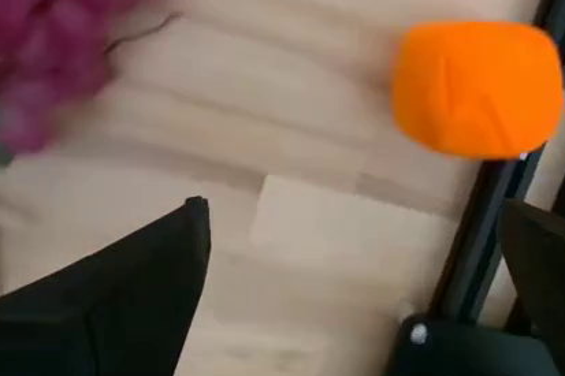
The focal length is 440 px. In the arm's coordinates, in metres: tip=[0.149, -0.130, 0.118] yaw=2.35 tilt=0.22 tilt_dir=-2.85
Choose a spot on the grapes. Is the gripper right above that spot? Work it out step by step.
Grapes: pixel (56, 8)
Spot straight below the gripper: (313, 132)
Error right in the image ≈ -0.099 m
Error up in the image ≈ 0.057 m
Image right, in the arm's axes = (cos(yaw), sin(yaw)) = (cos(2.35), sin(2.35)) = (-0.703, 0.711)
Image up, in the arm's axes = (-sin(yaw), cos(yaw)) = (-0.711, -0.703)
Move = error right * image right + error up * image up = -0.099 * (-0.703, 0.711) + 0.057 * (-0.711, -0.703) = (0.029, -0.110) m
Target = tip + move = (0.149, -0.130) + (0.029, -0.110) = (0.178, -0.240) m
Length of the move = sqrt(0.029^2 + (-0.110)^2) = 0.114 m
Lined up (within 0.02 m)? 0.114 >= 0.02, so no
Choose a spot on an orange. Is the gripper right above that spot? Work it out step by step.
Orange: pixel (478, 86)
Spot straight below the gripper: (313, 132)
Error right in the image ≈ 0.059 m
Error up in the image ≈ 0.027 m
Image right, in the arm's axes = (cos(yaw), sin(yaw)) = (cos(2.35), sin(2.35)) = (-0.703, 0.711)
Image up, in the arm's axes = (-sin(yaw), cos(yaw)) = (-0.711, -0.703)
Move = error right * image right + error up * image up = 0.059 * (-0.703, 0.711) + 0.027 * (-0.711, -0.703) = (-0.061, 0.023) m
Target = tip + move = (0.149, -0.130) + (-0.061, 0.023) = (0.088, -0.107) m
Length of the move = sqrt((-0.061)^2 + 0.023^2) = 0.065 m
Lined up (within 0.02 m)? 0.065 >= 0.02, so no
